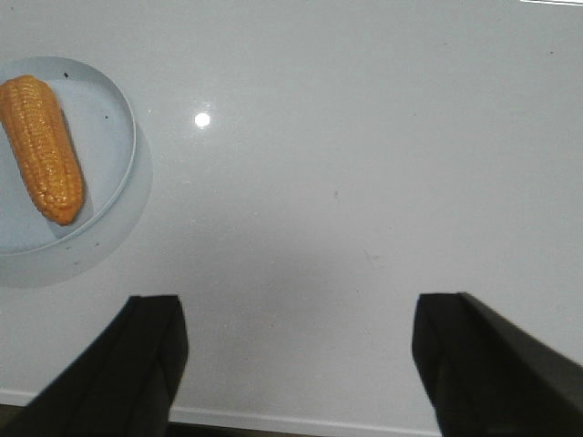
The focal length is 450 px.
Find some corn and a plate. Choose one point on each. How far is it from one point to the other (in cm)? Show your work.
Corn: at (31, 116), depth ~ 35.9 cm
Plate: at (96, 108), depth ~ 41.0 cm
Difference in the image plane ~ 3.4 cm
Depth difference = 41.0 - 35.9 = 5.1 cm
Total distance = sqrt(difference in the image plane**2 + depth difference**2) = sqrt(3.4**2 + 5.1**2) = 6.1 cm
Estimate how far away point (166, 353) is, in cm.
9.1
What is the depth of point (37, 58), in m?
0.410
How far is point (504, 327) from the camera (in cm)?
8.6
